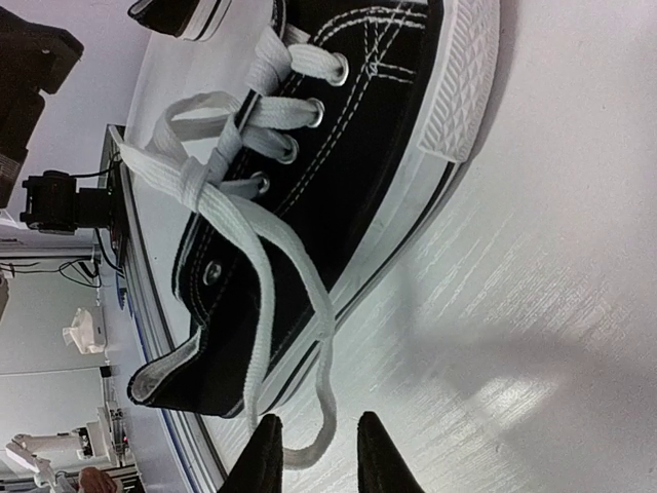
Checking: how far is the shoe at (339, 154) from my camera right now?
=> It's 3.9in away.
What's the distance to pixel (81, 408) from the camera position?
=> About 54.6in from the camera.
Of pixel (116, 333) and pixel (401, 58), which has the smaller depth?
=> Pixel (401, 58), it seems.
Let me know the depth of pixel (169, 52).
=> 14.2in, roughly.
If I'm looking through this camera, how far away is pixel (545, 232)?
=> Looks like 3.2in.
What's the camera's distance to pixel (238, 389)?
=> 5.8in.
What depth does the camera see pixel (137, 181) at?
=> 17.7in from the camera.
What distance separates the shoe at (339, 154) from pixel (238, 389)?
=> Looks like 4.4in.
